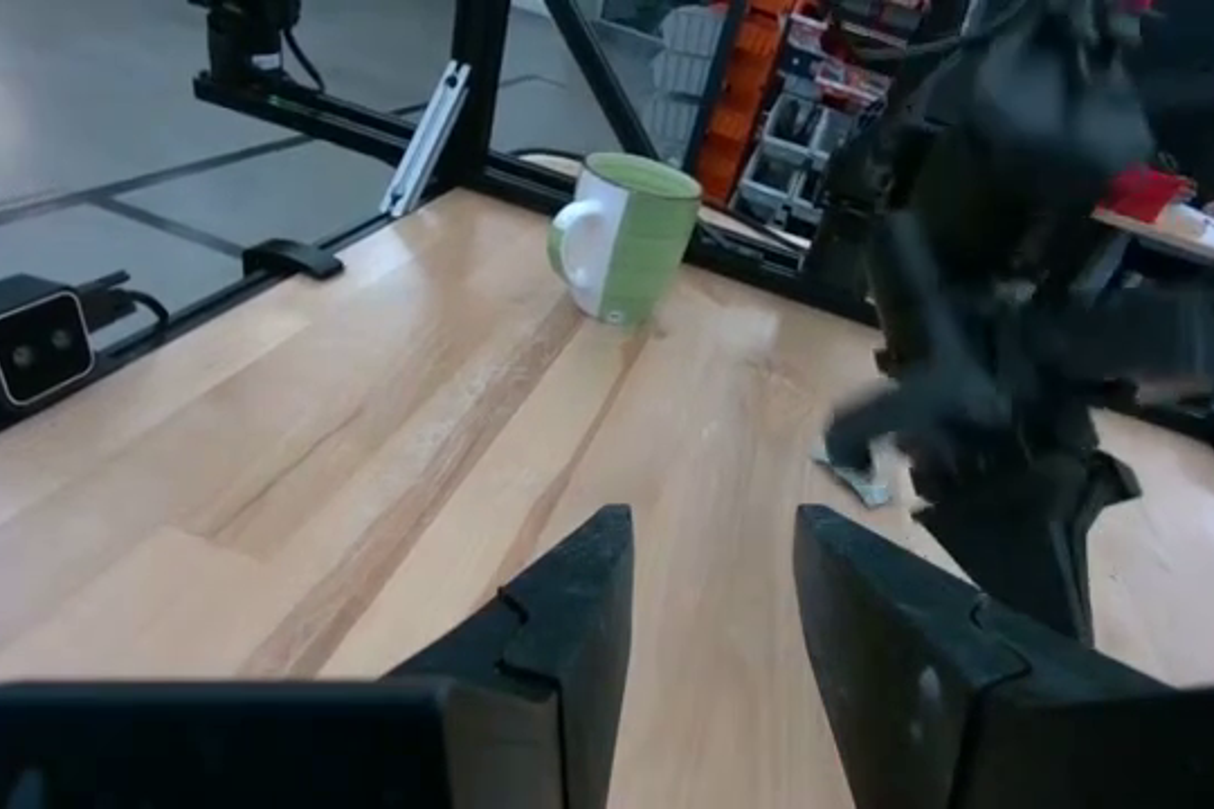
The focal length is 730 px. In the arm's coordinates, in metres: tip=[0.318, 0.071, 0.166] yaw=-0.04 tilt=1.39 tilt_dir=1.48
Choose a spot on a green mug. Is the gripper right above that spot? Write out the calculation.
Green mug: pixel (619, 237)
Going straight down, the gripper lands: below the picture
Gap right in the picture ≈ -0.006 m
Gap up in the picture ≈ 0.389 m
Picture right, in the arm's axes = (cos(yaw), sin(yaw)) = (cos(-0.04), sin(-0.04)) = (0.999, -0.040)
Picture up, in the arm's axes = (-sin(yaw), cos(yaw)) = (0.040, 0.999)
Move = gap right * picture right + gap up * picture up = -0.006 * (0.999, -0.040) + 0.389 * (0.040, 0.999) = (0.010, 0.389) m
Goal = tip + move = (0.318, 0.071) + (0.010, 0.389) = (0.328, 0.460) m
Distance to move = sqrt(0.010^2 + 0.389^2) = 0.389 m
Lined up (within 0.02 m)? 0.389 >= 0.02, so no
